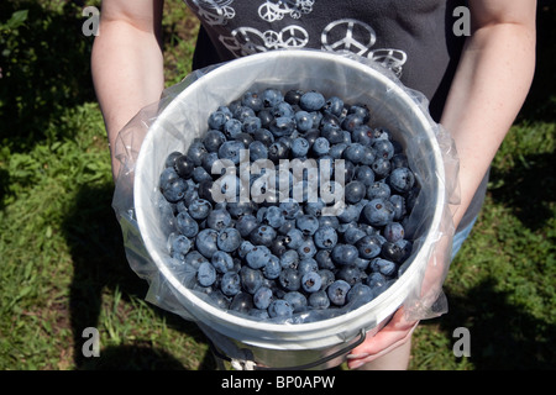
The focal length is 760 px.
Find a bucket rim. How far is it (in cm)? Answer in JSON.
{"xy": [287, 326], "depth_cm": 69.5}
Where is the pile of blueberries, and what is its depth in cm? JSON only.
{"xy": [290, 228], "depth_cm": 78.1}
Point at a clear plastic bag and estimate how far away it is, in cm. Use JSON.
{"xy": [325, 82], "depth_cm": 83.9}
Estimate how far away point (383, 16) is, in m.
0.816
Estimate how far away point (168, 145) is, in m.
0.810
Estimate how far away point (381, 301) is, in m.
0.710
